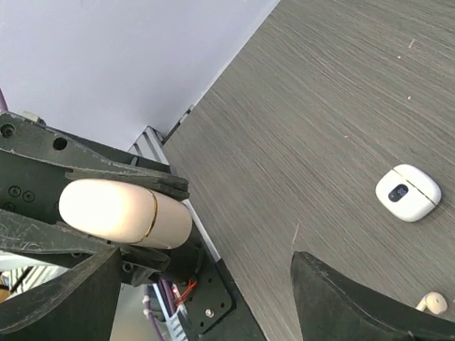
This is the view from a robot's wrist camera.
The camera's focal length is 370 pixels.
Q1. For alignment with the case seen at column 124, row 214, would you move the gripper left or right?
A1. Left.

